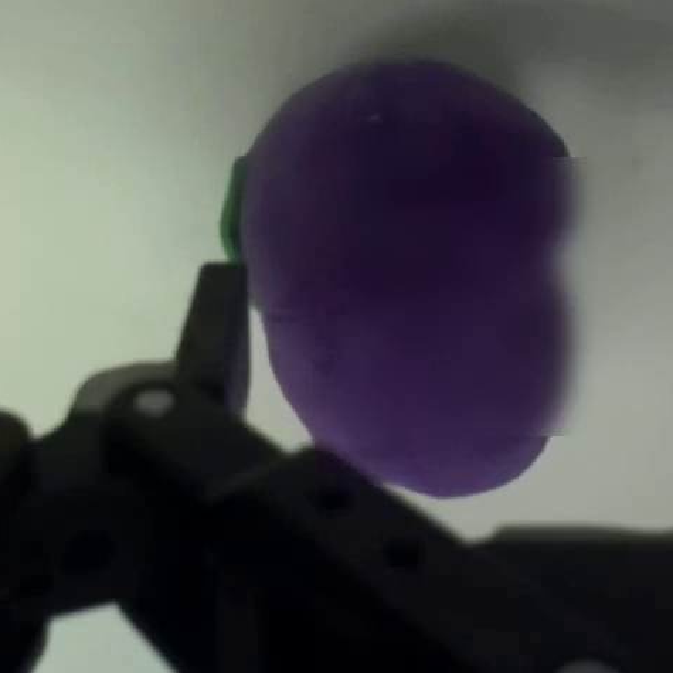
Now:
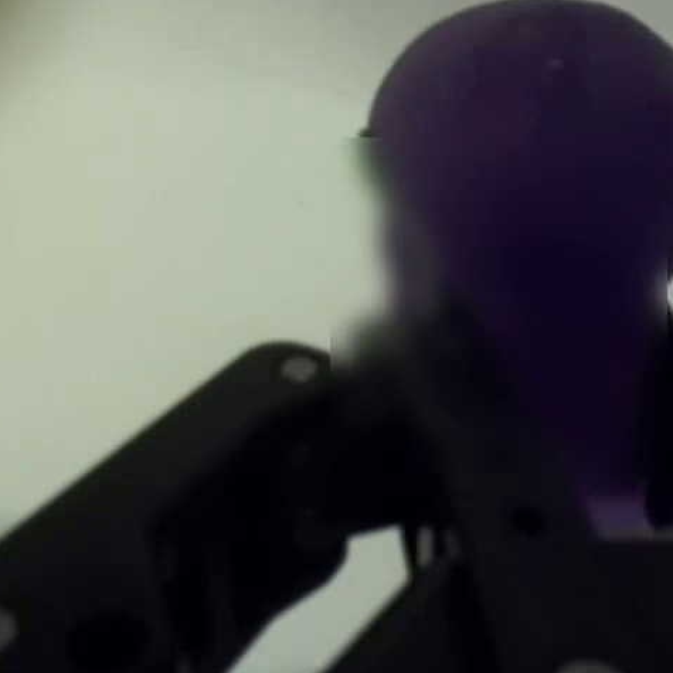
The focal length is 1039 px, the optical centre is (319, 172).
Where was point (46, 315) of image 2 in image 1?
out of view
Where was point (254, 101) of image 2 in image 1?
[83, 338]
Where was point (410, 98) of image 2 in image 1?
moved
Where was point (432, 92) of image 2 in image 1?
moved
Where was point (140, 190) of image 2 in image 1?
out of view
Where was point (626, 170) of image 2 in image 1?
moved
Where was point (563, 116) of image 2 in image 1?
moved
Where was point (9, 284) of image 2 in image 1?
out of view
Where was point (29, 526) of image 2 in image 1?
on the gripper
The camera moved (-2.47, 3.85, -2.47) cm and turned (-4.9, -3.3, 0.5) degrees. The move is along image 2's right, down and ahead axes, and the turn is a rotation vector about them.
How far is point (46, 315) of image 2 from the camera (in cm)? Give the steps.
In image 1: out of view, so can't triangulate
Depth ~ 31.6 cm
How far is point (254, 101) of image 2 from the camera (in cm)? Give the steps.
In image 1: (83, 338)
Lens distortion: small
With the camera's turn undone = (83, 338) rotated by (4.9, 3.3, -0.5) degrees = (148, 248)
Shift in y = 248 - 101 = 147 px
Pixels from centre = 248 - 172 = 76 px
Depth = (focal length * move down - pixels from centre * move ahead) / shift = (1039 * 3.85 - 76 * (-2.47)) / 147 = (4000.15 - (-187.72)) / 147 = 4187.87 / 147 = 28.5 cm
